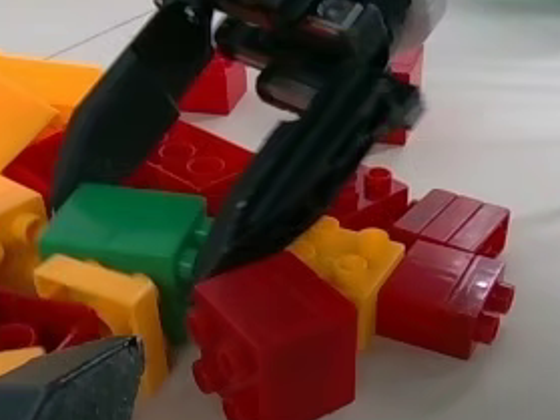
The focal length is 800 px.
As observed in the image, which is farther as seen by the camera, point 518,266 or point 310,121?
point 518,266

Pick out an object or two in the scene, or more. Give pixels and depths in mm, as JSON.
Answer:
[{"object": "red brick", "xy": [277, 336], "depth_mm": 184}]

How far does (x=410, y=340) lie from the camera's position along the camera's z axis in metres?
0.227

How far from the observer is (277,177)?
0.685ft

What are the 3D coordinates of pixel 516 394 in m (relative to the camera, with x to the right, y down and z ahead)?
(0.065, 0.050, 0.210)

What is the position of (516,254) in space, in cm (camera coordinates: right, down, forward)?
(8.2, 1.5, 26.9)

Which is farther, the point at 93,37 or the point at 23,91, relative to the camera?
the point at 93,37

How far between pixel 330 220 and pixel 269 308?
0.052 metres

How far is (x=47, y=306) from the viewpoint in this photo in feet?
0.680

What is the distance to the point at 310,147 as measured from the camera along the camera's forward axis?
0.210m

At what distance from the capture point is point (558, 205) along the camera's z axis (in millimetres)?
294

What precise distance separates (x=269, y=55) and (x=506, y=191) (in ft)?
0.387

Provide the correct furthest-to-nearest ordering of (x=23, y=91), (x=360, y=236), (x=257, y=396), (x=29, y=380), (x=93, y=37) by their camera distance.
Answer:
(x=93, y=37), (x=23, y=91), (x=360, y=236), (x=257, y=396), (x=29, y=380)

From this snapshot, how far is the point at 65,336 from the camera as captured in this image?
0.673 ft

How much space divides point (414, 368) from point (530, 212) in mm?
102

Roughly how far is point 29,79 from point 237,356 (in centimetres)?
17.7

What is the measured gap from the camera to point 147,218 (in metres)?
0.225

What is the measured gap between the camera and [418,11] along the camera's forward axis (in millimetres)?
227
